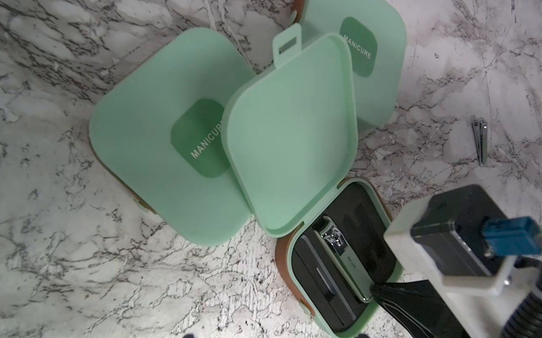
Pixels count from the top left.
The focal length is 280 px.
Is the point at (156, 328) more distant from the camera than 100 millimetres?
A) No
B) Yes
B) Yes
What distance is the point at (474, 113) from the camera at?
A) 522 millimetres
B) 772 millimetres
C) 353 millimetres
C) 353 millimetres
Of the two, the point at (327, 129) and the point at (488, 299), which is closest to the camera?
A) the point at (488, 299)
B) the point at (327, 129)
A) the point at (488, 299)
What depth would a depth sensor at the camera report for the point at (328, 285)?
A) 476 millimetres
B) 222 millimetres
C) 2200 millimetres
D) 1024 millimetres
B) 222 millimetres
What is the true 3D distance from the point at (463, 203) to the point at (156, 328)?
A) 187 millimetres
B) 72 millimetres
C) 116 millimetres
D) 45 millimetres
A) 187 millimetres
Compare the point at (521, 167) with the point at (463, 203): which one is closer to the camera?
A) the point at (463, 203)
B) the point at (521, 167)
A) the point at (463, 203)
